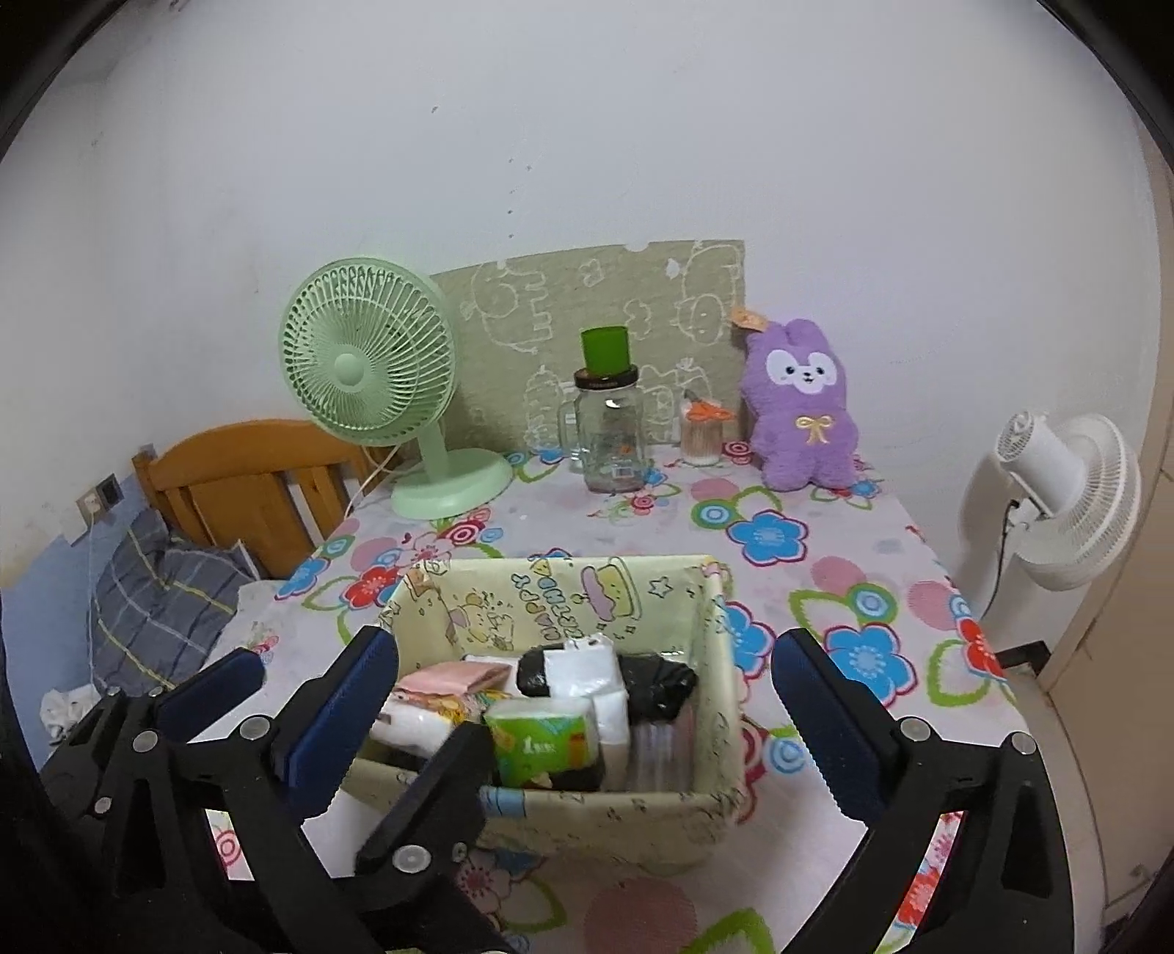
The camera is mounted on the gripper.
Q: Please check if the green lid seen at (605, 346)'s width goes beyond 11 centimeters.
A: no
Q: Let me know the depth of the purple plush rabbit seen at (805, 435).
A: 46.1 centimeters
